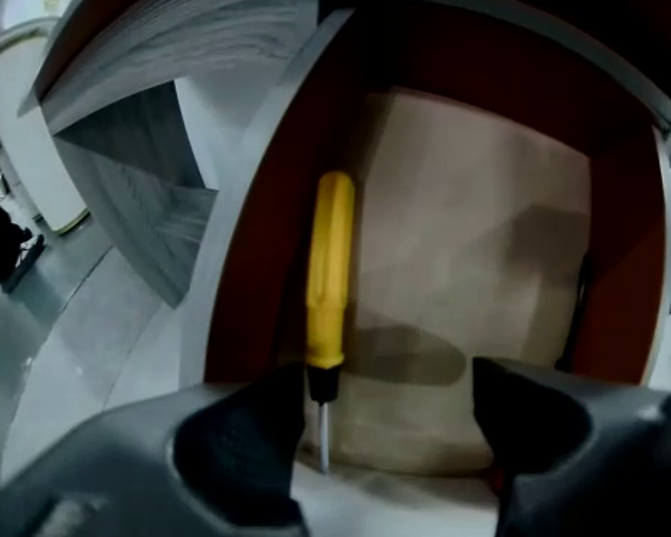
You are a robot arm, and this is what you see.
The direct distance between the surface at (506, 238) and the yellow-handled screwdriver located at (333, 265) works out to 9.8 cm.
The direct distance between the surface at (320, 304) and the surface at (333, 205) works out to 5.0 cm.
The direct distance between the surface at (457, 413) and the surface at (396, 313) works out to 7.4 cm.
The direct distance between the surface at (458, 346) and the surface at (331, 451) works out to 10.4 cm.
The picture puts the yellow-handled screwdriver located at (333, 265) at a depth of 10.7 cm.
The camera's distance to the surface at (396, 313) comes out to 11.2 cm.
